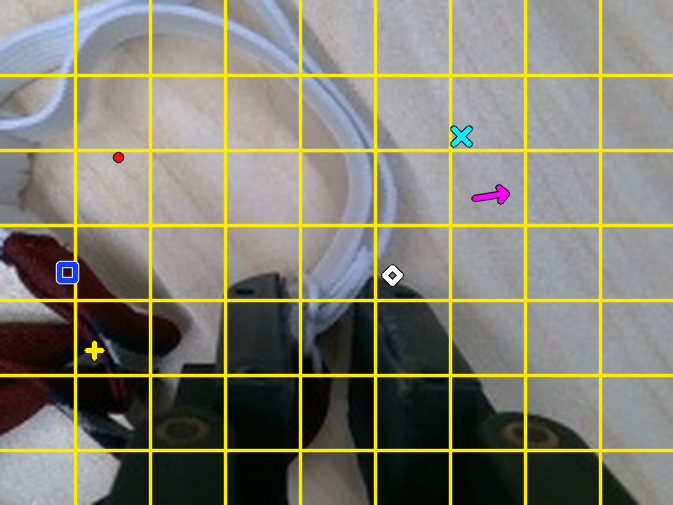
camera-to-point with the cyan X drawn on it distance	4.5 inches
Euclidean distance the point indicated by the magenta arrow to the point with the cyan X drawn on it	0.5 inches
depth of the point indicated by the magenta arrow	4.6 inches
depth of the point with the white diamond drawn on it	4.3 inches
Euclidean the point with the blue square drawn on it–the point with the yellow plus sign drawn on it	0.6 inches
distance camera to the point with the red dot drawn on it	4.2 inches
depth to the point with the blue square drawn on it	3.8 inches
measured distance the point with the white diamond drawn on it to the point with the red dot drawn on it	2.0 inches
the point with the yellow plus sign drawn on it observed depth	4.0 inches
